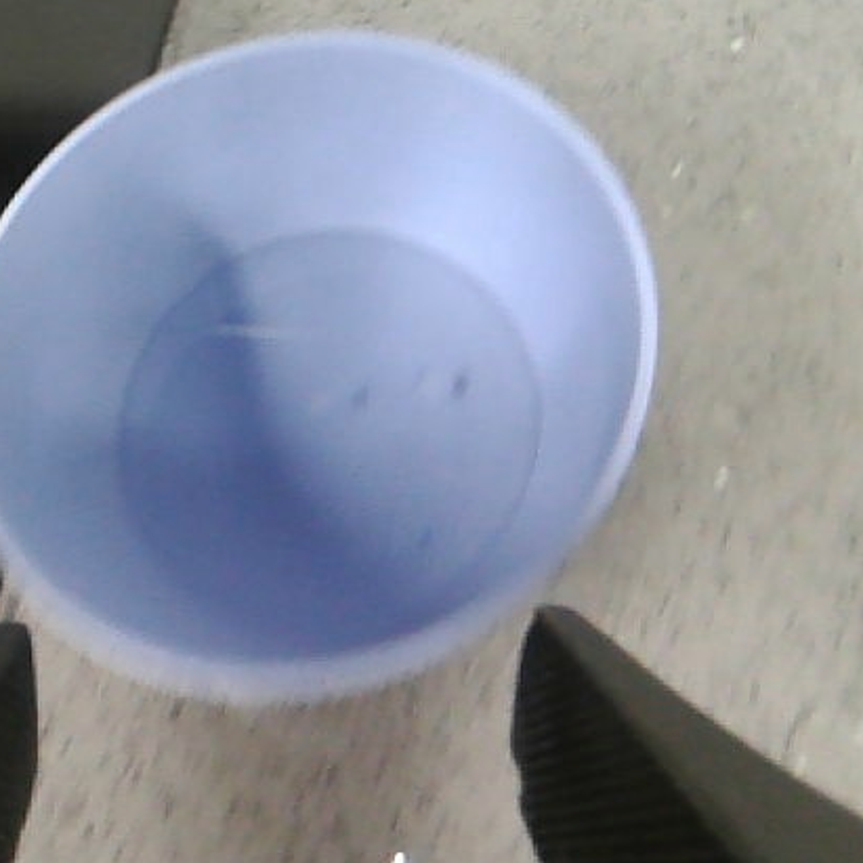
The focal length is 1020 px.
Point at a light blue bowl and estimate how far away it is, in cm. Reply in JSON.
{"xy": [303, 353], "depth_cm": 28.2}
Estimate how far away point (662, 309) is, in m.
0.281
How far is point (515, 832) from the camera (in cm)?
23.7
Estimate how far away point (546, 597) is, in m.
0.256
